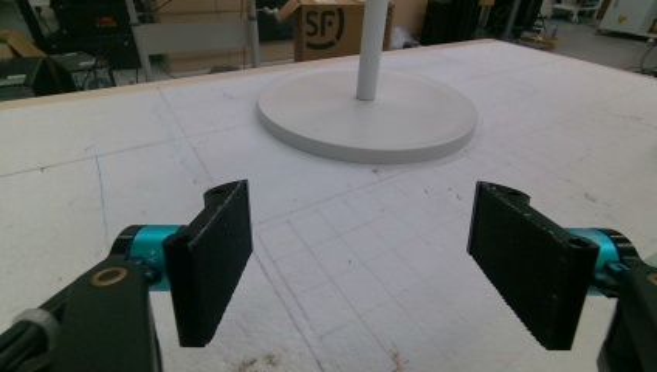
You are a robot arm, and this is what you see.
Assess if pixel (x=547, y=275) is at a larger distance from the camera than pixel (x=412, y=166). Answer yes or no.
No.
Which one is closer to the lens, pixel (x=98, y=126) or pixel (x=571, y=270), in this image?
pixel (x=571, y=270)
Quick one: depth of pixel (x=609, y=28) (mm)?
3508
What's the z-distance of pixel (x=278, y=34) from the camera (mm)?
2486
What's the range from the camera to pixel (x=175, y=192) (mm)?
216
